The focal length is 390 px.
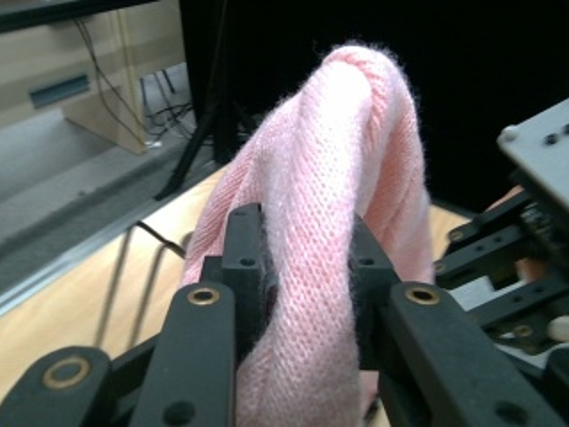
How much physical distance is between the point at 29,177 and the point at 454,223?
60.25 inches

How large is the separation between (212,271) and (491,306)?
0.550ft

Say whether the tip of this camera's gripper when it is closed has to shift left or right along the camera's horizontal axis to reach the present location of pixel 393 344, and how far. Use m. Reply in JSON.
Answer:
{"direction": "right", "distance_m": 0.021}

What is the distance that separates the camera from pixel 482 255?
22.1 cm

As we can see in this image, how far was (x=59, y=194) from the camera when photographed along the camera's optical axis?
1364 mm

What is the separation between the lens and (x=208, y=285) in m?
0.076

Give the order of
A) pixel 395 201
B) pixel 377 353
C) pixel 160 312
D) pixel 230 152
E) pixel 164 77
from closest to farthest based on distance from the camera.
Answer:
pixel 377 353
pixel 395 201
pixel 160 312
pixel 230 152
pixel 164 77

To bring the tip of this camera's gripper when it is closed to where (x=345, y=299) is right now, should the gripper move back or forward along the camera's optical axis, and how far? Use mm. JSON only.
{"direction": "back", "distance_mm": 36}

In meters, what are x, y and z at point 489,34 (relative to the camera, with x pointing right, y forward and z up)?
(0.518, 1.022, 0.454)

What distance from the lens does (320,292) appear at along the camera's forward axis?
7.7 cm

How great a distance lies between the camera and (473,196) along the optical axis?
128.1 centimetres

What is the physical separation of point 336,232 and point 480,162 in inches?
50.29

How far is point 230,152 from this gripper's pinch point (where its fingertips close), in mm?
1433

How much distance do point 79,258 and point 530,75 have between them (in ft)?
4.447

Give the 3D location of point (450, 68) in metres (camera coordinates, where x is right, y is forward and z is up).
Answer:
(0.458, 1.110, 0.403)

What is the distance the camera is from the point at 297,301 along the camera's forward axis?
7.7 centimetres

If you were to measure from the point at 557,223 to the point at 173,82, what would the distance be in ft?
6.817

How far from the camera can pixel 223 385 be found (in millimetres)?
52

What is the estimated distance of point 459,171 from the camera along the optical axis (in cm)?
126.3

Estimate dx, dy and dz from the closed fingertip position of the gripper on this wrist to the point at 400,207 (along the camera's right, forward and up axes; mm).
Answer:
(38, 14, 9)

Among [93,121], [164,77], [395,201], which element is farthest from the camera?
[164,77]

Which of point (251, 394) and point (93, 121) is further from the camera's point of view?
point (93, 121)

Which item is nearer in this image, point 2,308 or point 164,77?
point 2,308

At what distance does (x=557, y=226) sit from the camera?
0.192m

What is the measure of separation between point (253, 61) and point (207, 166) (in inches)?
18.42

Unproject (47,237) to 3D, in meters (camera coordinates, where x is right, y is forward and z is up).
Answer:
(-0.784, 1.205, -0.079)

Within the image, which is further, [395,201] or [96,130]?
[96,130]
